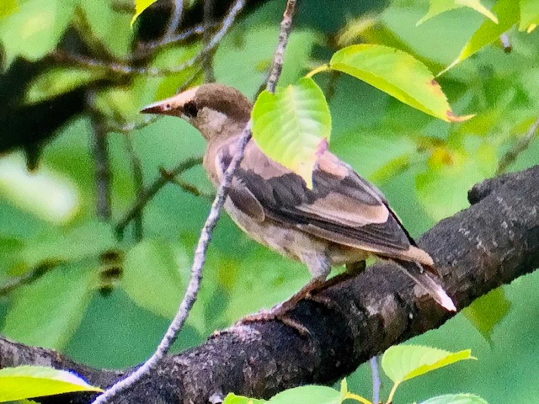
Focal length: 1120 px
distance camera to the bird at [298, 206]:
64.3cm
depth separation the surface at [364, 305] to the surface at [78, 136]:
21.5cm
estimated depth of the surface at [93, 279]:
72.3cm
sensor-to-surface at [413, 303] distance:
64.6cm
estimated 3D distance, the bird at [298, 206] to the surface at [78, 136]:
26.9cm
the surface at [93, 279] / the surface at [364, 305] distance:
18.9cm
